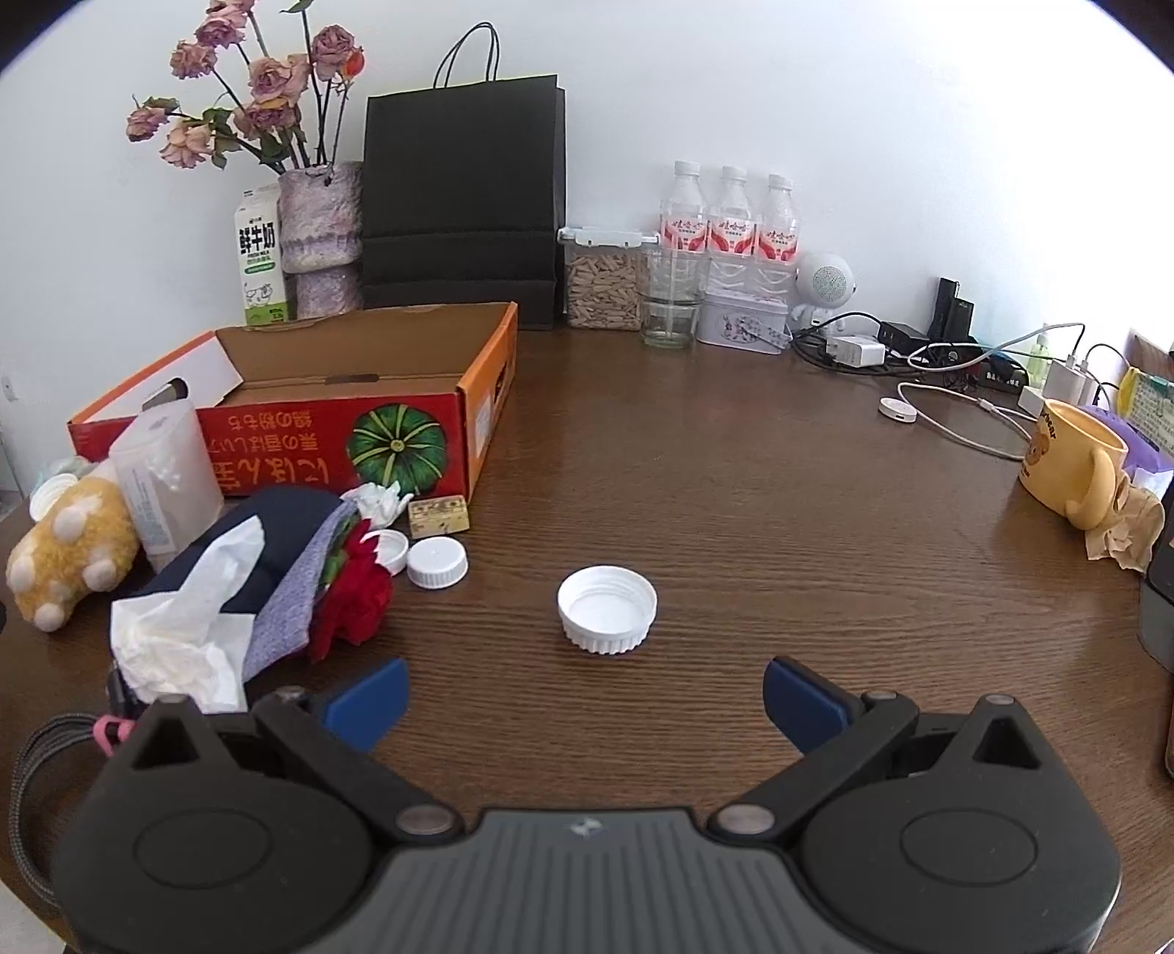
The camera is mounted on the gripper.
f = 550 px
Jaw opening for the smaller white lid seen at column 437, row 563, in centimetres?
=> Around 3.0 cm across.
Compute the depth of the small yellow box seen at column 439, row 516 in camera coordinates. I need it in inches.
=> The camera is 11.2 in from the small yellow box seen at column 439, row 516.
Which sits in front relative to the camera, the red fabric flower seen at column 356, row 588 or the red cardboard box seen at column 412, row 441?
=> The nearer one is the red fabric flower.
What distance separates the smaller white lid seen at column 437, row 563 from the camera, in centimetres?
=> 25.5 cm from the camera.
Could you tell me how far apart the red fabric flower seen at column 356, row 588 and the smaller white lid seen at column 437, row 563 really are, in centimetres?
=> Looks like 6.1 cm.
